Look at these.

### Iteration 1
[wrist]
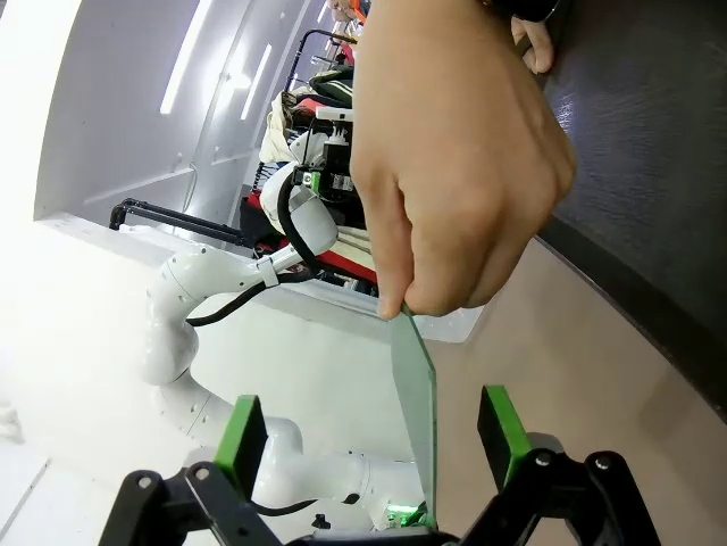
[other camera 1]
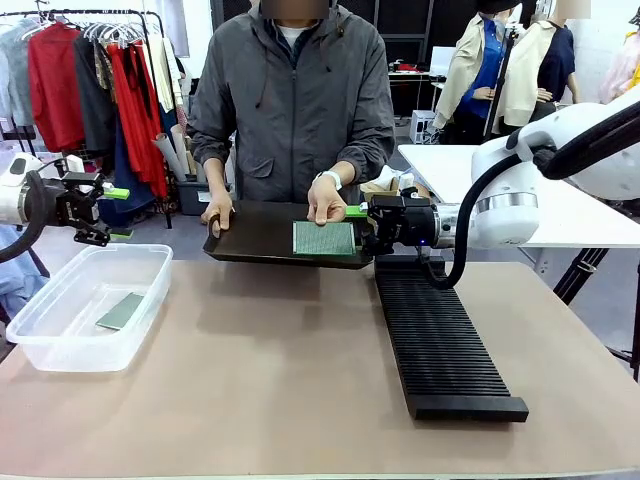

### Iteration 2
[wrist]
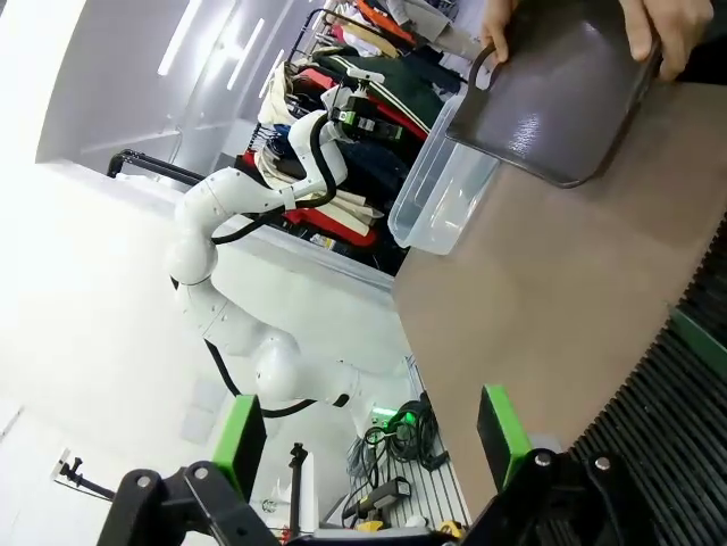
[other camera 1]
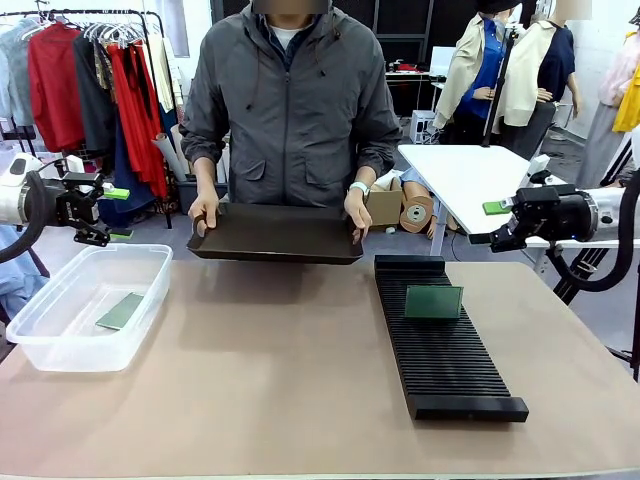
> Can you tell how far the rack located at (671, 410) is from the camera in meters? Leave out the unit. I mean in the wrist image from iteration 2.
0.26
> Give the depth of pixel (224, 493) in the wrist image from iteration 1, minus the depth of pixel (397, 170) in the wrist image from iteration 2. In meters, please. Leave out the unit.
-1.79
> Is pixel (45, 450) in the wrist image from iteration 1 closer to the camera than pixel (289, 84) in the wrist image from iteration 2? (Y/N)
N
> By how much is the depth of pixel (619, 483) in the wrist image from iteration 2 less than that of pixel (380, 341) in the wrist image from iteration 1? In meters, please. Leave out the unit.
1.75
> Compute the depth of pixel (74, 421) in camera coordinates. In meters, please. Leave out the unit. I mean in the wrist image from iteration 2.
2.23
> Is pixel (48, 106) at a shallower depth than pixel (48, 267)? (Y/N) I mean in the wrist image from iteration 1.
Y
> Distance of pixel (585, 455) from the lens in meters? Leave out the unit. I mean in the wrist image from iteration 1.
0.30
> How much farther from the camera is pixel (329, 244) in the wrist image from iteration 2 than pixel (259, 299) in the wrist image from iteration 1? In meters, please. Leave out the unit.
0.83
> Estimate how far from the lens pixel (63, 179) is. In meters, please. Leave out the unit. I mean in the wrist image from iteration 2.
1.64
